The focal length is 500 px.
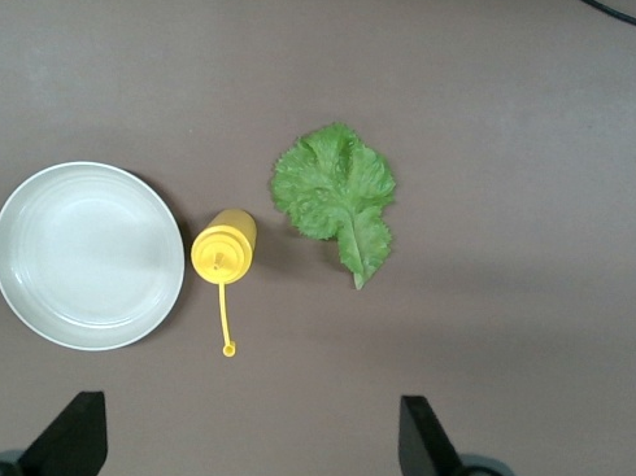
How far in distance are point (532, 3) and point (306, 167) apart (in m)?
0.281

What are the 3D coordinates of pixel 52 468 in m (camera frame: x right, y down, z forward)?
(-0.062, 0.054, 0.114)

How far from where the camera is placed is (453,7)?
19.85 inches

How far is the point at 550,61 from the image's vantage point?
518 mm

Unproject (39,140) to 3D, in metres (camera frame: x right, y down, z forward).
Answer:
(-0.291, -0.102, 0.504)

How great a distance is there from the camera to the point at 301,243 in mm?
537

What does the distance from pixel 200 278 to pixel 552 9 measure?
0.455 meters

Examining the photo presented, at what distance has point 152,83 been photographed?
0.501 meters

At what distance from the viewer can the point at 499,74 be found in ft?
1.698

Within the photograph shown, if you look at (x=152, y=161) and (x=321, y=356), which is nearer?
(x=152, y=161)

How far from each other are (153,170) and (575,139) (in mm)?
441

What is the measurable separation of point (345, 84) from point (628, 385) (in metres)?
0.458

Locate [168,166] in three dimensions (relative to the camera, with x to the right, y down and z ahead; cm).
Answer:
(-15.7, -7.5, 51.6)

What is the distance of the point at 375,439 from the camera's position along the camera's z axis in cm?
57.8

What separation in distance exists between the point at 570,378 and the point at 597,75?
0.327 m

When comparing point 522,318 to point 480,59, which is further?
point 522,318

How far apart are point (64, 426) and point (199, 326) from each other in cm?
42.9

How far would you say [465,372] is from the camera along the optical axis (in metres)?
0.570

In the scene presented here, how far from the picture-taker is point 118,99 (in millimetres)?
502

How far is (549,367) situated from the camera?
57.3 cm
